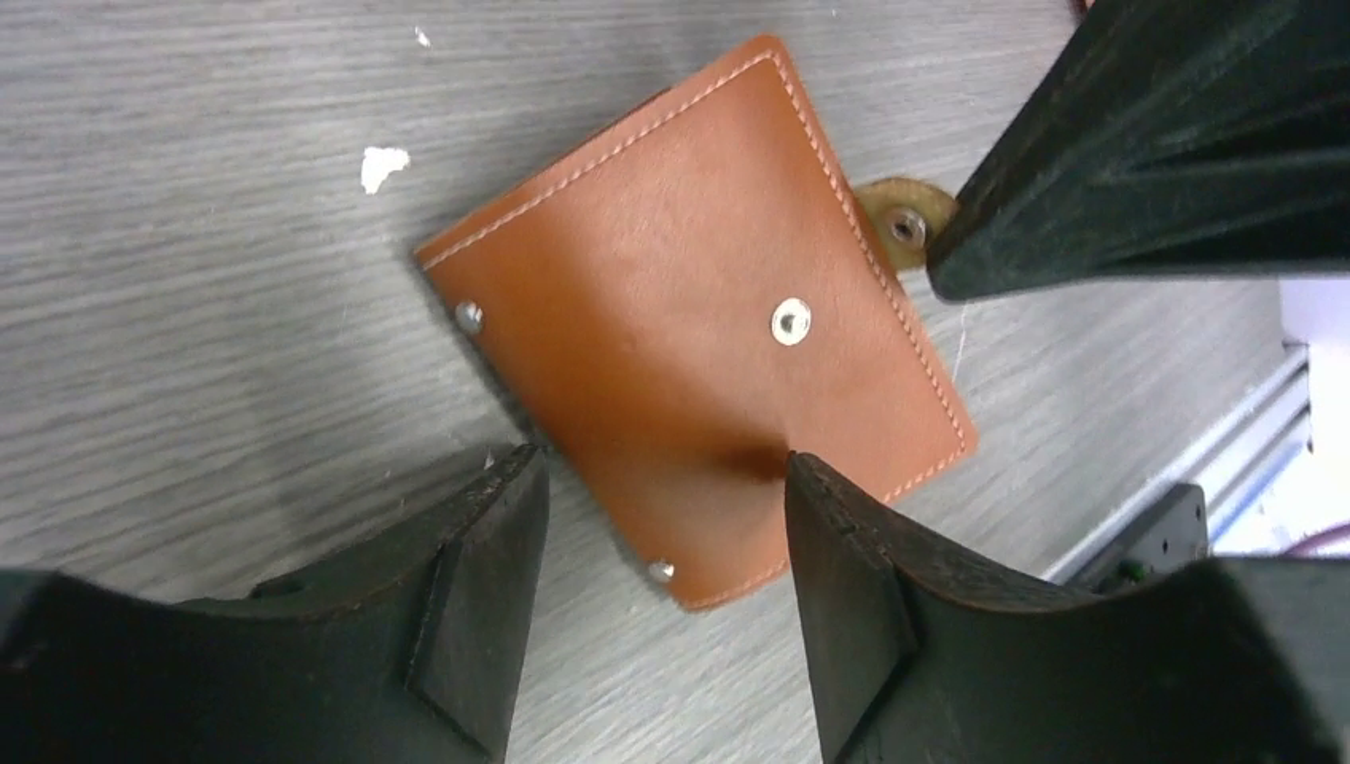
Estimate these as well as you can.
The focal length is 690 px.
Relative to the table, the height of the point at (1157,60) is 0.101 meters.
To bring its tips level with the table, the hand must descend 0.018 meters.
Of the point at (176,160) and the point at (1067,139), the point at (1067,139) is higher.
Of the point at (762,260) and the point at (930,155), the point at (930,155) is lower.
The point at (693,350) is 0.028 meters above the table.
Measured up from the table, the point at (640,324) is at 0.025 meters.
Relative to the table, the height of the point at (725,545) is 0.020 meters.
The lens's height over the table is 0.142 meters.
